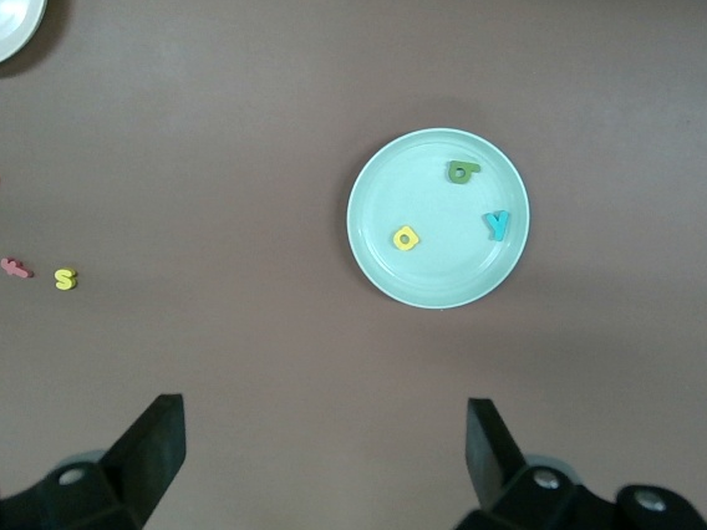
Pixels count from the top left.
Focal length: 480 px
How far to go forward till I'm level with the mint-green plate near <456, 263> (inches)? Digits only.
15.2
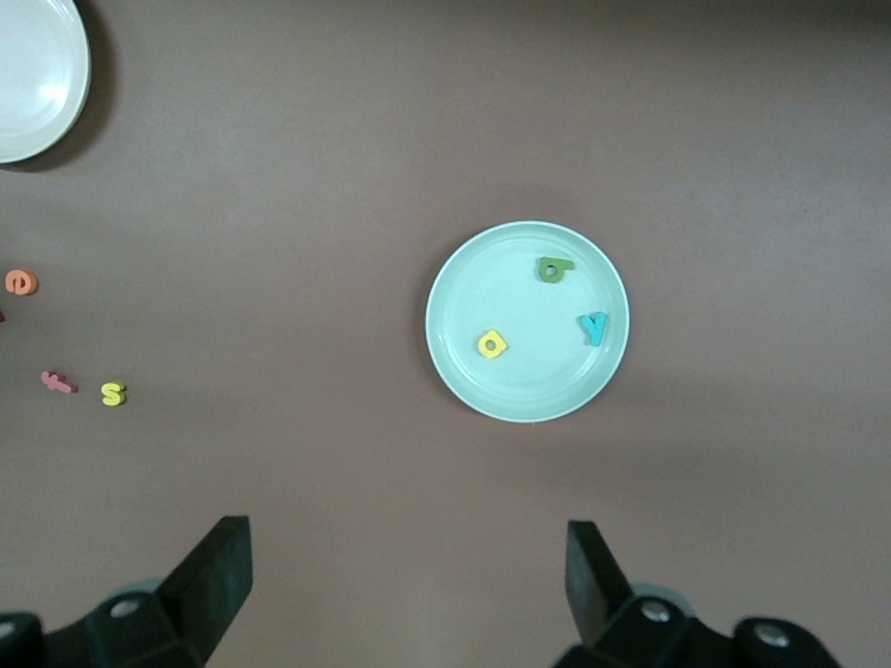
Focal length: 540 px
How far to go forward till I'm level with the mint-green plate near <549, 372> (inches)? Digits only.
15.3
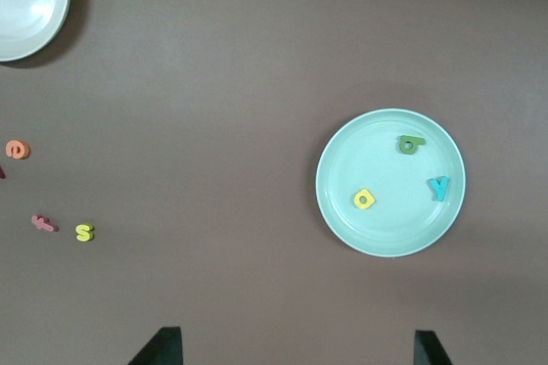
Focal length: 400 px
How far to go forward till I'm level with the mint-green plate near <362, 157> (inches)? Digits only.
15.1
